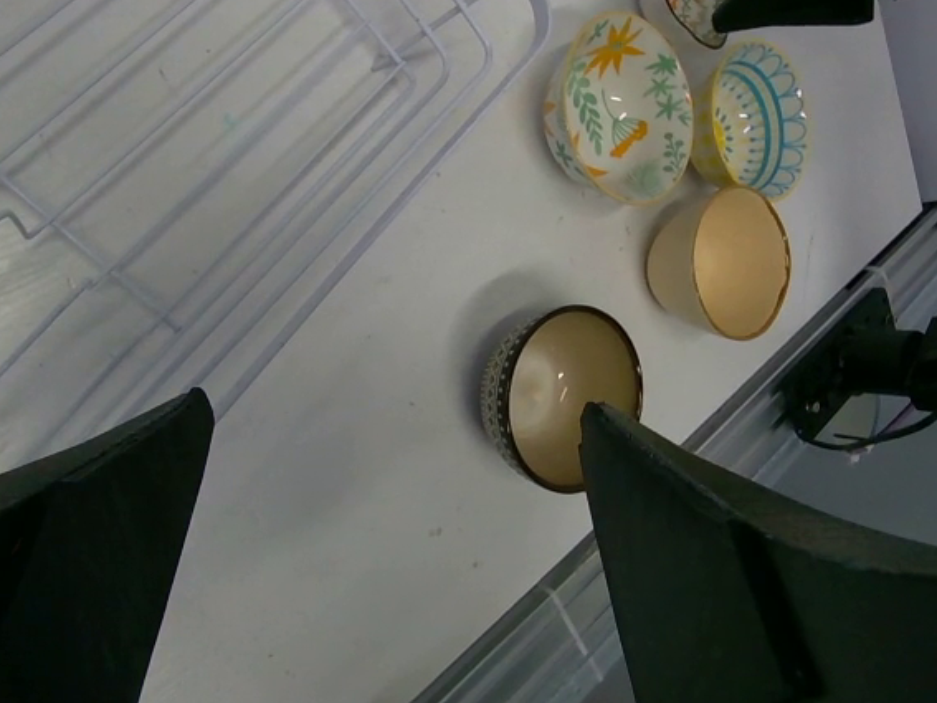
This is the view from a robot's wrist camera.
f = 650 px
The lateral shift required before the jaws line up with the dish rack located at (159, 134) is 125 mm left.
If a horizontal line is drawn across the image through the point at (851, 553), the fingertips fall above it.
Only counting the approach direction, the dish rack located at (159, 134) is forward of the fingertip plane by 197 mm.
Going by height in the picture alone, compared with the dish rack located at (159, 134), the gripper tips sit lower.
